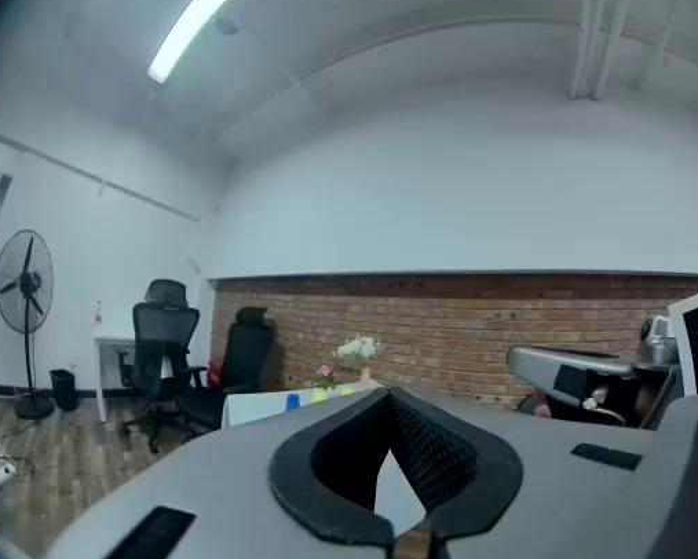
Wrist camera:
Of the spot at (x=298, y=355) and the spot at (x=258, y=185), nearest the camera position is the spot at (x=298, y=355).
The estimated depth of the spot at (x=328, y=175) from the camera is 1.64 meters.
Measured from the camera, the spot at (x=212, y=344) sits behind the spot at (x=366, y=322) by 1.05 meters.
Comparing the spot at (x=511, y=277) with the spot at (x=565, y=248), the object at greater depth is the spot at (x=511, y=277).
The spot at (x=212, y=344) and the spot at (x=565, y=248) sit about 3.41 meters from each other.
